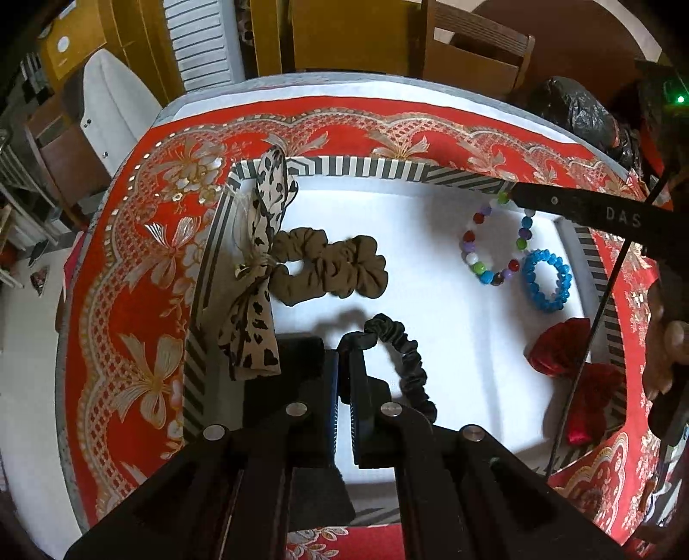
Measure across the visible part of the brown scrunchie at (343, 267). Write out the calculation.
True span ≈ 4.0 cm
Edges: (323, 230), (329, 292)
Apparent span = √((329 − 323)² + (292 − 230)²) = 62 px
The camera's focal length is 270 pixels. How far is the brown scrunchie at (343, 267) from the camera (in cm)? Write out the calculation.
Depth = focal length × true span ÷ apparent span = 270 × 4.0 ÷ 62 = 17.4 cm
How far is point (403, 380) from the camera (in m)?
0.152
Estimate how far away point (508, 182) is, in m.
0.185
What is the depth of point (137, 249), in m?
0.180
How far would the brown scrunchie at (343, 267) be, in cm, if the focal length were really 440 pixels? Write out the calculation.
Depth = focal length × true span ÷ apparent span = 440 × 4.0 ÷ 62 = 28.4 cm
